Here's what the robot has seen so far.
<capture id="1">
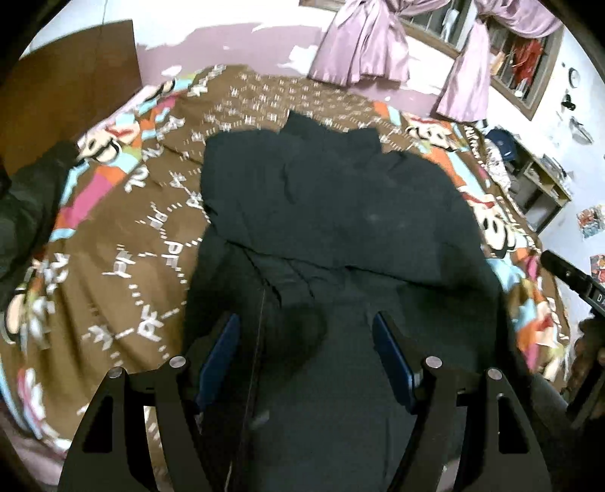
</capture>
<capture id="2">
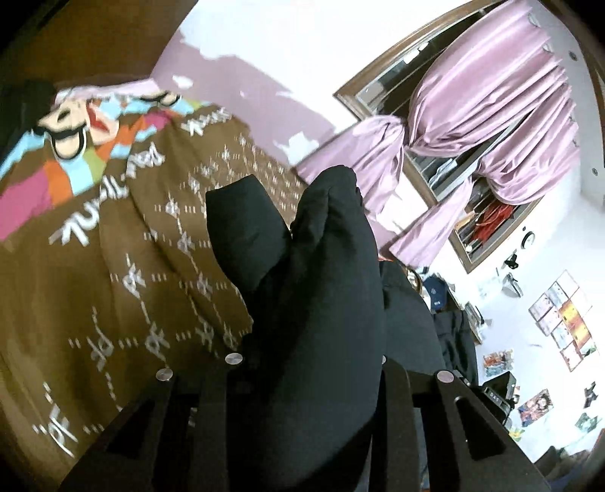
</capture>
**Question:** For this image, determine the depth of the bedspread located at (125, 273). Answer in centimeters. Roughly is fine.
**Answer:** 22 centimeters

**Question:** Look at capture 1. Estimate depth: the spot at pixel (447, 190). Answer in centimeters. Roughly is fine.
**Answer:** 40 centimeters

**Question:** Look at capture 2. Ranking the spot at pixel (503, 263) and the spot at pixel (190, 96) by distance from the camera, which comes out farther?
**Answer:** the spot at pixel (503, 263)

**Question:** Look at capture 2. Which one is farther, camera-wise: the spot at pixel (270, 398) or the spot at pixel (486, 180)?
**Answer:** the spot at pixel (486, 180)

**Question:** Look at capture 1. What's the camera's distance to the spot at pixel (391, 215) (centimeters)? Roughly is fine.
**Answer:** 33 centimeters

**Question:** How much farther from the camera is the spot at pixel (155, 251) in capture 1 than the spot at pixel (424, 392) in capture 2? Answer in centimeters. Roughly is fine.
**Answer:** 18 centimeters

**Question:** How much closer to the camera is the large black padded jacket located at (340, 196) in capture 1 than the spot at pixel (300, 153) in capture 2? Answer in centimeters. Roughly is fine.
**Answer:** 74 centimeters

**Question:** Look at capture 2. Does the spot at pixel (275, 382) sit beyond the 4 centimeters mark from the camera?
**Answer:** yes

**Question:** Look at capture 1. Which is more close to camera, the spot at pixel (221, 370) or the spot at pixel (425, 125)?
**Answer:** the spot at pixel (221, 370)

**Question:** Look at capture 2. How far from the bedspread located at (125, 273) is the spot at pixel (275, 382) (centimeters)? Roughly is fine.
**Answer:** 26 centimeters

